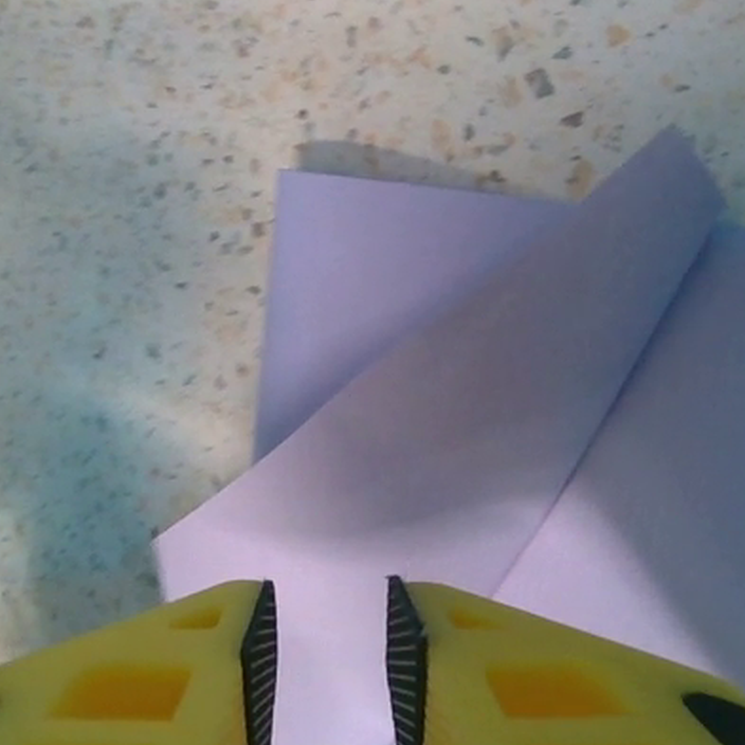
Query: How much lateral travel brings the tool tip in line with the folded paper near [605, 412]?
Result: 1.6 inches right
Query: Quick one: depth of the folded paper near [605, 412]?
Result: 4.2 inches
